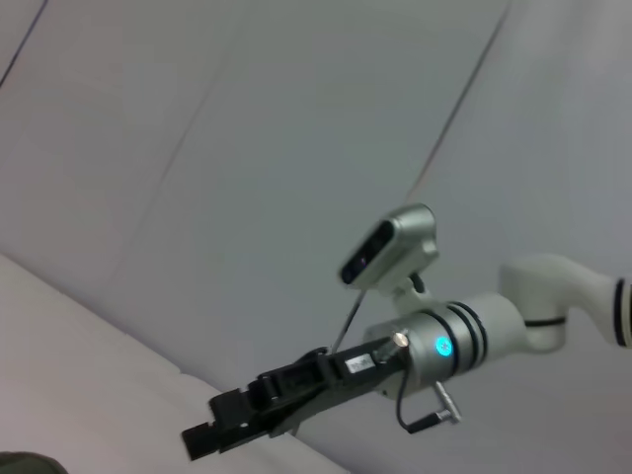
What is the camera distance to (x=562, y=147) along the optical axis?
80.1 cm

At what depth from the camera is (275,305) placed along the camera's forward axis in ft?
2.910

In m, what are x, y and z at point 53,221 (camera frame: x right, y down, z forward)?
(-0.437, -0.033, 1.037)

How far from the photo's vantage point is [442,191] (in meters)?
0.838

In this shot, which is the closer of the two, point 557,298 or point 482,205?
point 557,298

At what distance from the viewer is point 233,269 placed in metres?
0.920

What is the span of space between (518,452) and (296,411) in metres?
0.449

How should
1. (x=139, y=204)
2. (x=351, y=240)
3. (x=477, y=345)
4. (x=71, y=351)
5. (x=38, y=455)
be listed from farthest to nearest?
(x=139, y=204) → (x=351, y=240) → (x=71, y=351) → (x=477, y=345) → (x=38, y=455)

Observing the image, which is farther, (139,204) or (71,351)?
(139,204)

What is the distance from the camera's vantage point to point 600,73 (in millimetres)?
805

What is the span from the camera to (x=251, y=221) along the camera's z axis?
0.925 metres

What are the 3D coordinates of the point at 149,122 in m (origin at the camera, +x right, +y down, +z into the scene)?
(-0.268, -0.199, 1.016)

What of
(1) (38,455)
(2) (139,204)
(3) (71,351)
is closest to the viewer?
(1) (38,455)

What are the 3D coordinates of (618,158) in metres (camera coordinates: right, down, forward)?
(0.396, -0.106, 0.779)

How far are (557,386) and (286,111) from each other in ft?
1.796

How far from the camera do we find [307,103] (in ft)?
3.053

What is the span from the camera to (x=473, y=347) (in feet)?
1.608

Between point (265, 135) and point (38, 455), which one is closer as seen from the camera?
point (38, 455)

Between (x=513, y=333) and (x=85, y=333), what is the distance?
1.912ft

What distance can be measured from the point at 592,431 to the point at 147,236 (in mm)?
694

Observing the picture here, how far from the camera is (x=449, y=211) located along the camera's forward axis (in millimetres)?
829

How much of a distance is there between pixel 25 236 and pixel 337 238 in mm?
558

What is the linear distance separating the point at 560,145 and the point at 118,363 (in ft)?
2.104
